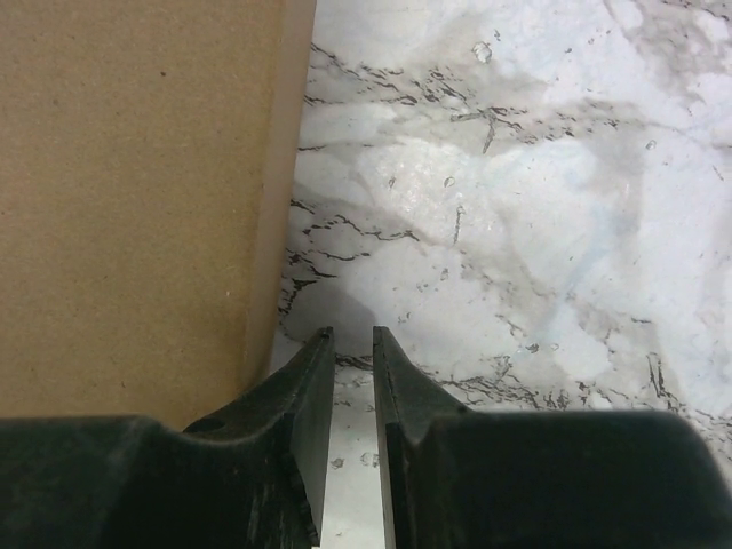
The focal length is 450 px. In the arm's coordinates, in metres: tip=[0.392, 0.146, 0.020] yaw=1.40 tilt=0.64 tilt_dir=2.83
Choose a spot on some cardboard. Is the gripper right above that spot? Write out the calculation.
Cardboard: at (151, 111)
Where the gripper would land: (350, 329)
Error right in the image ≈ -0.056 m
Error up in the image ≈ 0.072 m
Image right, in the arm's axes = (cos(yaw), sin(yaw)) = (cos(1.40), sin(1.40)) = (0.170, 0.985)
Image up, in the arm's axes = (-sin(yaw), cos(yaw)) = (-0.985, 0.170)
Move = error right × image right + error up × image up = -0.056 × (0.170, 0.985) + 0.072 × (-0.985, 0.170) = (-0.080, -0.043) m
Target = tip + move = (0.392, 0.146) + (-0.080, -0.043) = (0.312, 0.103) m
Length of the move = √((-0.080)² + (-0.043)²) = 0.091 m
Lined up (within 0.02 m)? 0.091 ≥ 0.02, so no
